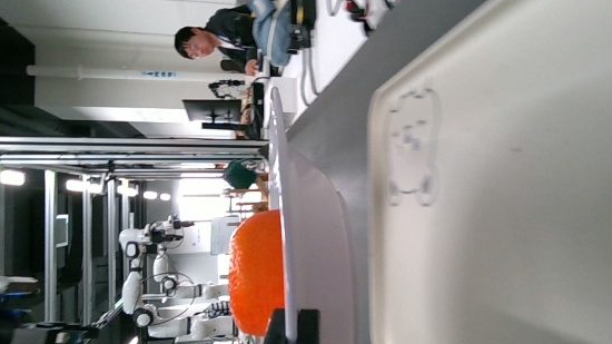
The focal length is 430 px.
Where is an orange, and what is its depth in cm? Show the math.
Location: (257, 243)
Edge pixels: (253, 214), (257, 335)
Size in pixels = √((257 - 253)² + (335 - 214)²) = 121 px
Real size ≈ 5.9 cm
Distance = focal length · real size / size in pixels = 430 · 5.9 / 121 = 21.0 cm
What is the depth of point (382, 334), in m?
0.424
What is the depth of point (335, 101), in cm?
63.0
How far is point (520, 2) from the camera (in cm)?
22.7
